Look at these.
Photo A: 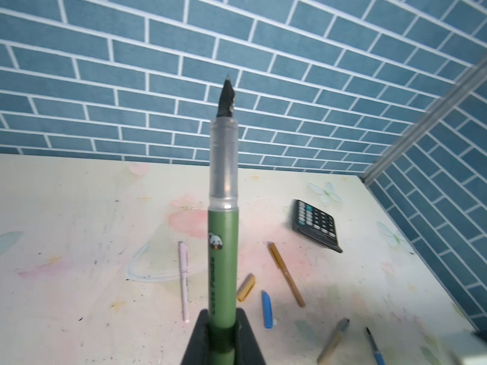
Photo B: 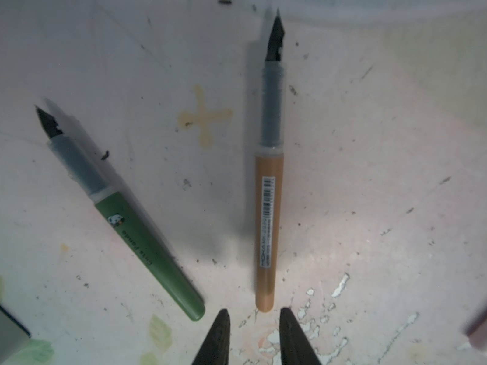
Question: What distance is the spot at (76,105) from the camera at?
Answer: Maybe 100 mm.

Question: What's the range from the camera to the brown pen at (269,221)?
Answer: I'd say 91 mm.

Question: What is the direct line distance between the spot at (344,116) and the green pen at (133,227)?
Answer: Close to 109 mm.

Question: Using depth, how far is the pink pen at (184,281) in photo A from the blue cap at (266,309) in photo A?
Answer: Approximately 166 mm.

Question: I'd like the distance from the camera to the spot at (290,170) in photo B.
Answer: Somewhere near 94 mm.

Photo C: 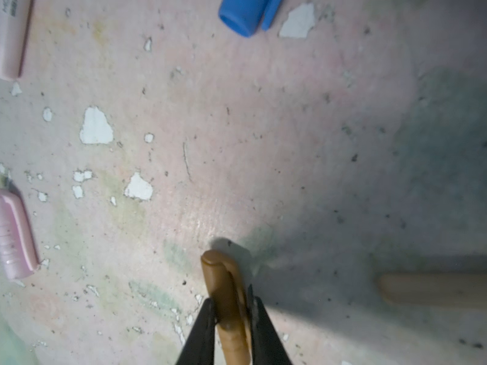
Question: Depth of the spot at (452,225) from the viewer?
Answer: 77 mm from the camera.

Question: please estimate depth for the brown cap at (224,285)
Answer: Roughly 91 mm from the viewpoint.

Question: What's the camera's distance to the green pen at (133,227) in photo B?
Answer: That's 105 mm.

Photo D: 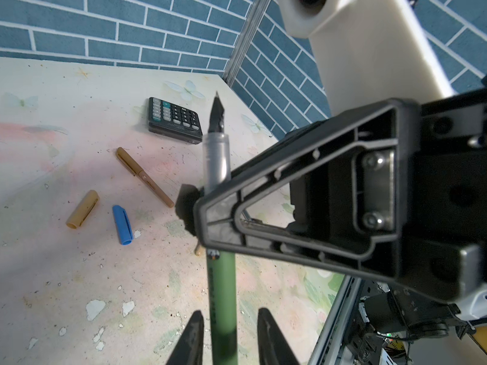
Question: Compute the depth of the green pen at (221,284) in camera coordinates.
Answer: Estimated at 80 mm.

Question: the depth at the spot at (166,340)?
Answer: Approximately 235 mm.

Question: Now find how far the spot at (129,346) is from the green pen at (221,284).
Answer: Just about 228 mm.

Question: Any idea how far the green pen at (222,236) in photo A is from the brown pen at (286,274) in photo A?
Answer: About 430 mm, straight-line.

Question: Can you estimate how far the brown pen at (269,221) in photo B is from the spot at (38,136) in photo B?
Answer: ~119 mm

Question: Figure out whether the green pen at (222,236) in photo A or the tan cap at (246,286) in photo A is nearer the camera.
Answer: It's the green pen.

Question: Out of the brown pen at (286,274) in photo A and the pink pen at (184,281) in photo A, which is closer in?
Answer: The pink pen sits closer.

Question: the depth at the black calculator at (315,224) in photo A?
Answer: The black calculator at (315,224) in photo A sits about 564 mm away.

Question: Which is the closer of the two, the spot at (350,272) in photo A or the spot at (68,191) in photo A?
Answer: The spot at (68,191) in photo A is the nearer one.

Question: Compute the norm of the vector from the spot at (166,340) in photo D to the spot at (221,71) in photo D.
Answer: Approximately 812 mm.

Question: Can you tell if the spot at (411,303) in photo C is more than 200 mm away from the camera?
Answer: nope

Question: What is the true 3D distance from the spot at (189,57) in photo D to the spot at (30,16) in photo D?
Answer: It comes to 368 mm.

